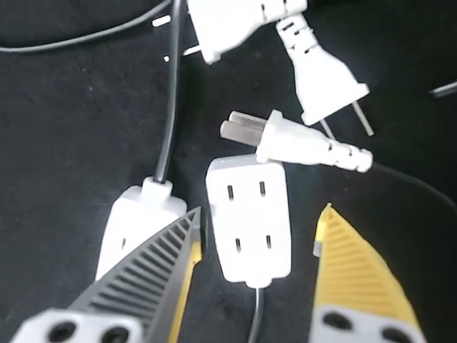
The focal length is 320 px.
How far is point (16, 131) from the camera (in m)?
0.14
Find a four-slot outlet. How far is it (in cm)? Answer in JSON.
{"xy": [250, 228], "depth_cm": 12.5}
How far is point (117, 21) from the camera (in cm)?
12.3
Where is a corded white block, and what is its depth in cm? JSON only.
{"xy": [135, 222], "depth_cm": 12.9}
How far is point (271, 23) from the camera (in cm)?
11.9
